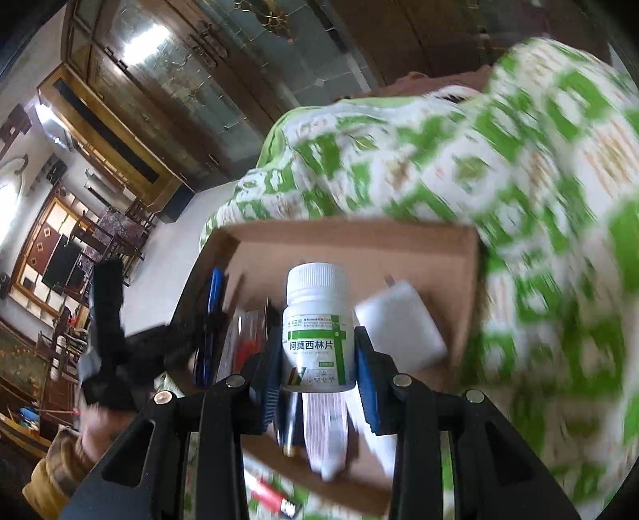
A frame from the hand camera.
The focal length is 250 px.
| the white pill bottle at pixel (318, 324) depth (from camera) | 0.099 m |
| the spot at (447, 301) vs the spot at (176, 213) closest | the spot at (447, 301) |
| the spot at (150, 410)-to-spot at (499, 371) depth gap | 0.064 m |
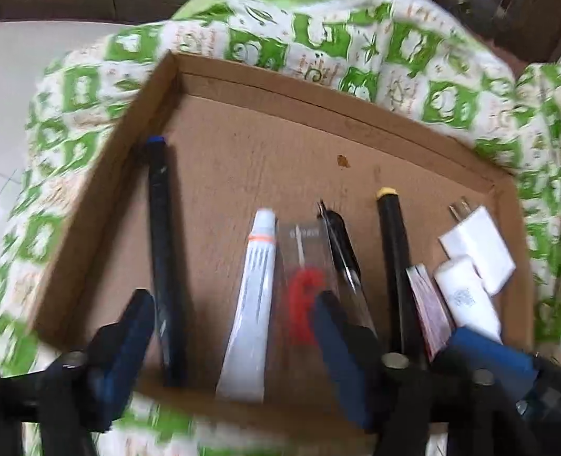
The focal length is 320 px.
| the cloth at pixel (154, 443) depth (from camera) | 0.129 m |
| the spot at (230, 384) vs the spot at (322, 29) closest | the spot at (230, 384) |
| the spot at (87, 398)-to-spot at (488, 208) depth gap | 0.196 m |
